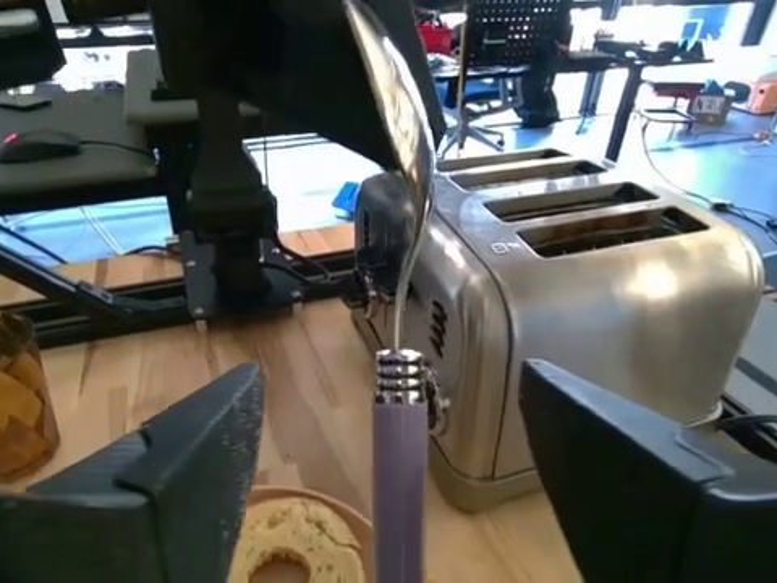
<question>Are my fingertips within 23 inches of the toaster?</question>
<answer>yes</answer>
